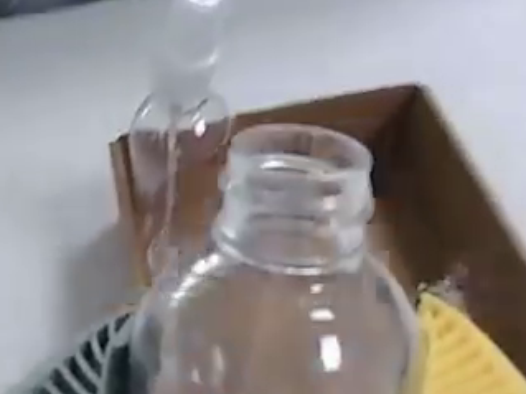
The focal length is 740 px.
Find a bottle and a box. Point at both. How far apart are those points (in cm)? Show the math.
Bottle: at (272, 353), depth ≈ 10.2 cm
Box: at (437, 228), depth ≈ 35.1 cm
Difference in the image plane ≈ 9.1 cm
Depth difference = 35.1 − 10.2 = 24.9 cm
Total distance = √(difference in the image plane² + depth difference²) = √(9.1² + 24.9²) = 26.5 cm
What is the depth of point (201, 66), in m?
0.249
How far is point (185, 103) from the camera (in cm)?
26.2
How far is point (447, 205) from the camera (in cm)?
34.0
